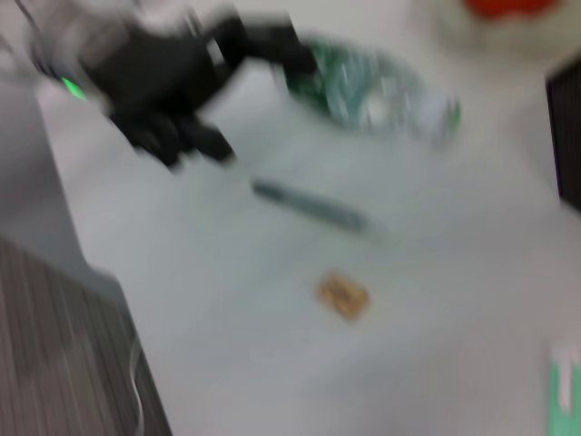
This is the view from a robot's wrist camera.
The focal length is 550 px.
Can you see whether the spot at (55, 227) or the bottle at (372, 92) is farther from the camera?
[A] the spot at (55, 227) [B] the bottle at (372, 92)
A
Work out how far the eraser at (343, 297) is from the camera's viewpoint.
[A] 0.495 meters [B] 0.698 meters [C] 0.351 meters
C
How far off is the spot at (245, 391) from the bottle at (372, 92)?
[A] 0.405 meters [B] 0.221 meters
B
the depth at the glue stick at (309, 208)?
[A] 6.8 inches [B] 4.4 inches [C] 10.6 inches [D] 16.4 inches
D
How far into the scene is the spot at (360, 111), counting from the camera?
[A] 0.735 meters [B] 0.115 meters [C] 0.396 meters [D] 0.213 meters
C
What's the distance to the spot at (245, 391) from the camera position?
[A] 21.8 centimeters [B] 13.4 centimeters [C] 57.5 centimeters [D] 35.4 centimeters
D
